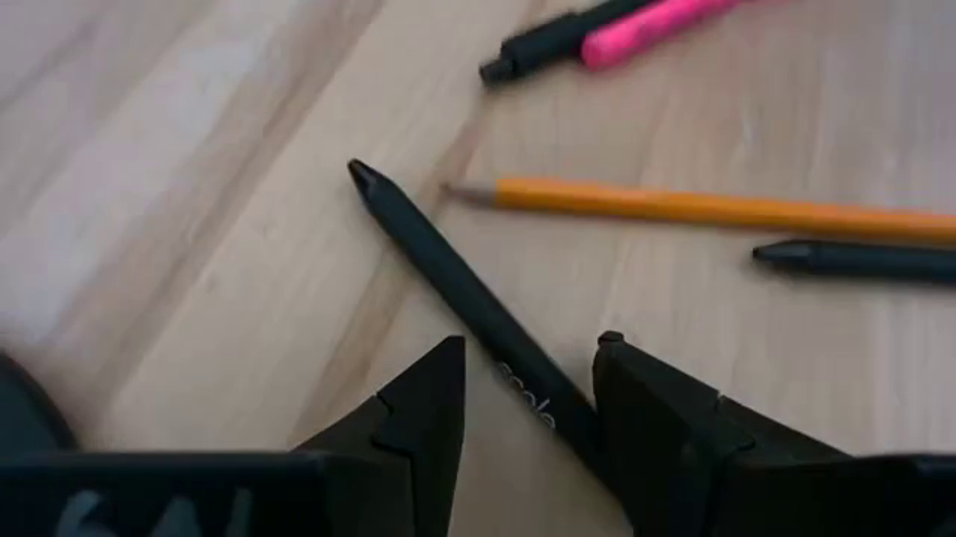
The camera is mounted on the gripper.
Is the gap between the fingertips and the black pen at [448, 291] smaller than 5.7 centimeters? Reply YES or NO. YES
